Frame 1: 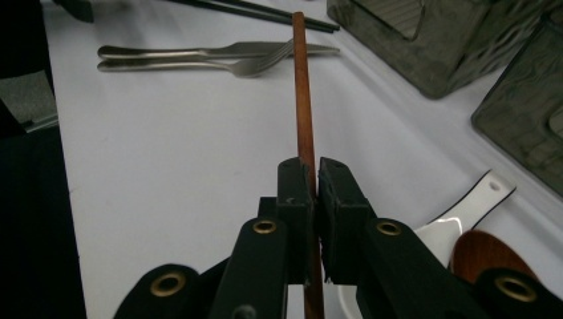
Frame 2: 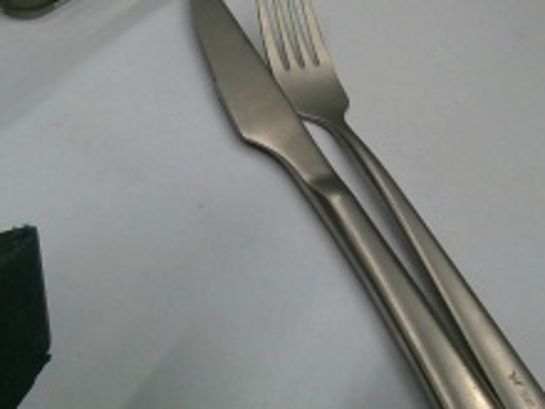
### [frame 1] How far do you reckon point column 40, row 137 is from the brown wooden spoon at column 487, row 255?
403 mm.

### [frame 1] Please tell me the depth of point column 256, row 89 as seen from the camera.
240 mm.

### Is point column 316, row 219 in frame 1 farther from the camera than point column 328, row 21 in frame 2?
No.

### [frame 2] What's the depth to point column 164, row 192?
157 mm.

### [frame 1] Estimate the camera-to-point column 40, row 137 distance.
307 mm.

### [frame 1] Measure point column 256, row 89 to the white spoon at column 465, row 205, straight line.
169 mm.

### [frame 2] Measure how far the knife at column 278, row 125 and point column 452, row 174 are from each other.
59 mm.

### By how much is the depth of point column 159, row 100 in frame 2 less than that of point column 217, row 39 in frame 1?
105 mm.

